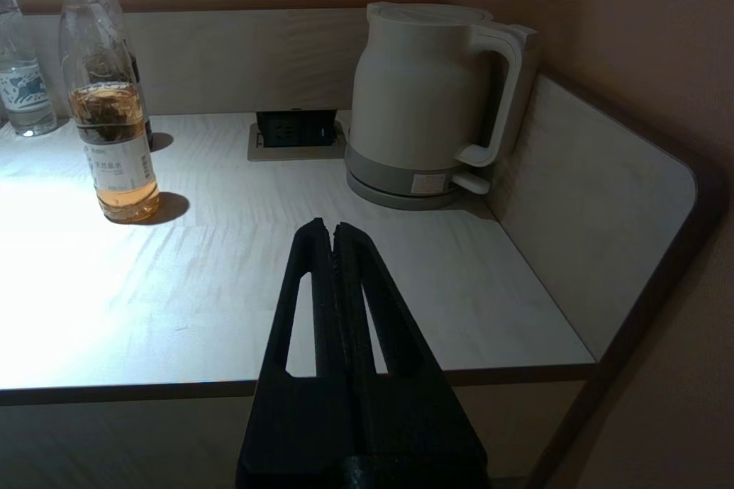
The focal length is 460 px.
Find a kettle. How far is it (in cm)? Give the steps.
Location: (421, 75)
Endpoints: (353, 93), (519, 123)
Apparent size = √((519 − 353)² + (123 − 93)²) = 169 px
Physical size ≈ 16.7 cm
Depth = focal length × physical size / apparent size = 460 × 16.7 / 169 = 45.5 cm
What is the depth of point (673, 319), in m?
0.296
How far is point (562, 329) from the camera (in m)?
0.365
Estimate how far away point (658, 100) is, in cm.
29.8
